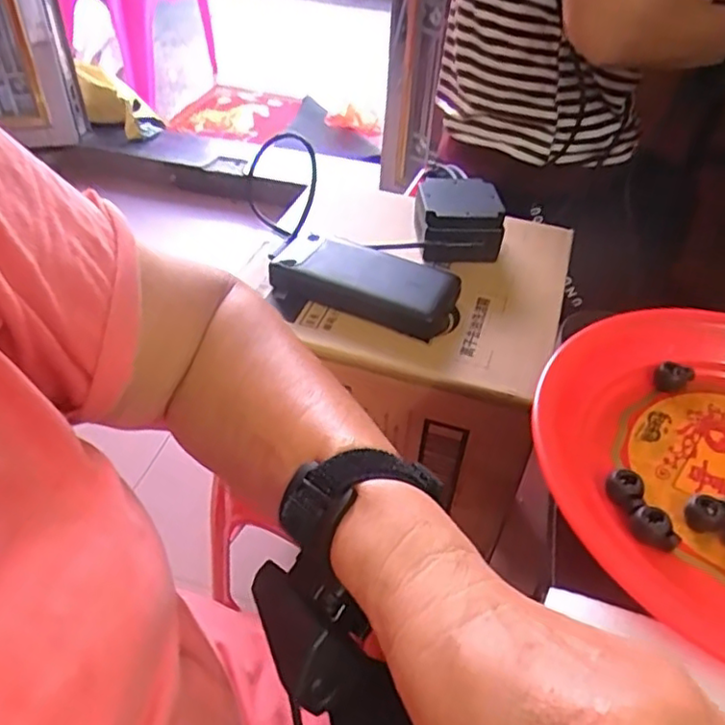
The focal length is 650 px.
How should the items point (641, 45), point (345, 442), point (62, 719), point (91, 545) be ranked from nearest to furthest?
point (62, 719), point (91, 545), point (345, 442), point (641, 45)

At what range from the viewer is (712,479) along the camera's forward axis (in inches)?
13.25

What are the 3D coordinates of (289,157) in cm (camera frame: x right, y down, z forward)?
(-20.4, -57.7, 182.0)

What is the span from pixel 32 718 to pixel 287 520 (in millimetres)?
110

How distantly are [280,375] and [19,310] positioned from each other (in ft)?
0.410

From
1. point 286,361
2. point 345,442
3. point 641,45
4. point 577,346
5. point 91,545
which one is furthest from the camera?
point 641,45

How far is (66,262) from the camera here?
0.818 feet

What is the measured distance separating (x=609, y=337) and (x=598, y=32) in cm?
39.5

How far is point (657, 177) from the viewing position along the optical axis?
121.7 cm

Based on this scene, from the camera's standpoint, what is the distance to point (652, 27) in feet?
1.900

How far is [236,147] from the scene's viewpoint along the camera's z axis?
2.030 meters

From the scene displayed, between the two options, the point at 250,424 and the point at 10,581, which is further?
the point at 250,424

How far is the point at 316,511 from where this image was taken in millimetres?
258

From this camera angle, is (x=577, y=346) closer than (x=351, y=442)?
No

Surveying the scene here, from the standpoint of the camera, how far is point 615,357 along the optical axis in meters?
0.396

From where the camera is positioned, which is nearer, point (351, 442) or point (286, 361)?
point (351, 442)

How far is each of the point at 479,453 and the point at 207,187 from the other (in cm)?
161.4

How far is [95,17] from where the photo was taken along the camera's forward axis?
7.828 feet

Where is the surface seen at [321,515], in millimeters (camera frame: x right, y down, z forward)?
(-16, 61, 256)

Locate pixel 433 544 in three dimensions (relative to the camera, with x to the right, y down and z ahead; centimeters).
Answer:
(2.5, 6.6, 23.3)

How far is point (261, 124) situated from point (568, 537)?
232.2cm

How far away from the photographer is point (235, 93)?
8.087 feet

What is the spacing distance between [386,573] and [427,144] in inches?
57.41
